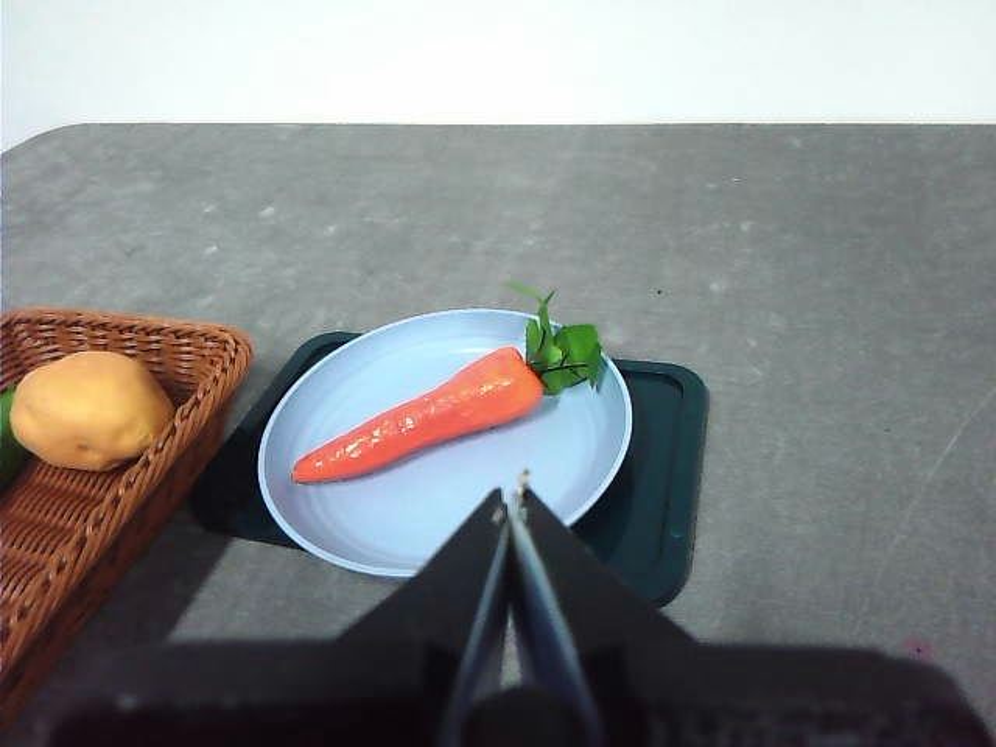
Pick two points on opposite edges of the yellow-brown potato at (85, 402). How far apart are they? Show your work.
Physical size ≈ 6.5 cm
Edge pixels: (64, 356), (116, 468)
Apparent size = √((116 - 64)² + (468 - 356)²) = 123 px
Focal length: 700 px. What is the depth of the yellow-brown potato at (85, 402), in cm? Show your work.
Distance = focal length × physical size / apparent size = 700 × 6.5 / 123 = 37.0 cm
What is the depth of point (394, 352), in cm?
43.5
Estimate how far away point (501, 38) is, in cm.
68.7
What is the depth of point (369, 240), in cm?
58.8
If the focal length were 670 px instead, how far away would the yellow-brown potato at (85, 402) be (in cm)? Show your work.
Distance = focal length × physical size / apparent size = 670 × 6.5 / 123 = 35.4 cm
